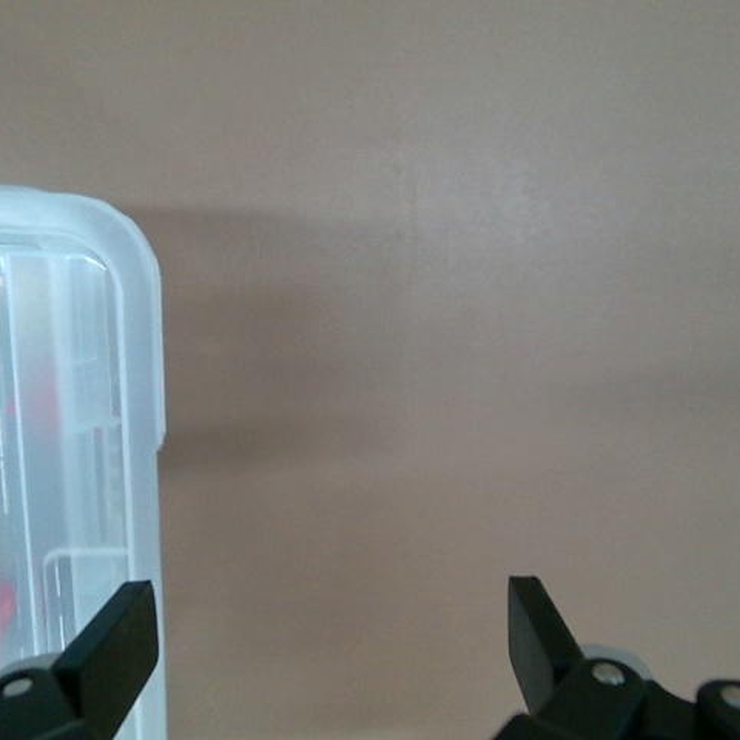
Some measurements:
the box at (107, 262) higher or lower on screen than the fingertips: higher
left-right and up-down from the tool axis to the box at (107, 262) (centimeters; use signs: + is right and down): [-9.9, -9.5]
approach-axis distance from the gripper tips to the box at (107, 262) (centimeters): 9.6
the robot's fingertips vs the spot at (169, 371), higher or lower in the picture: lower
